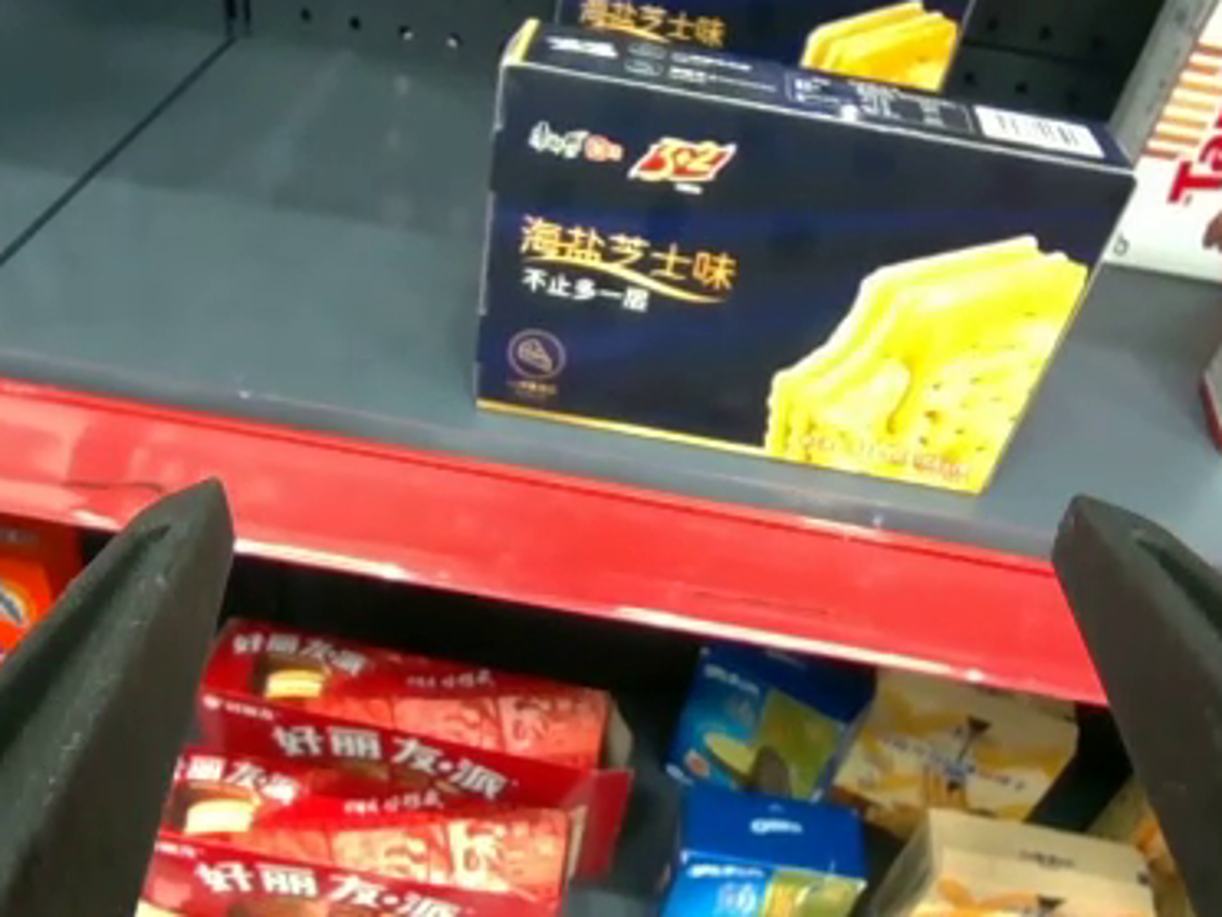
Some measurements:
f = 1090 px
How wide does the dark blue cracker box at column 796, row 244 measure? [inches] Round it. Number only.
4

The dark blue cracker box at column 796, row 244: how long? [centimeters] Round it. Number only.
14

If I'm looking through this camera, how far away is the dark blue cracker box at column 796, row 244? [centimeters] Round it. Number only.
25

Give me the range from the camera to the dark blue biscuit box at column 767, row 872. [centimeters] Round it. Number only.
48

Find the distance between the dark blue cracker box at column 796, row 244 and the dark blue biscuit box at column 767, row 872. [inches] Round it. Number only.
12

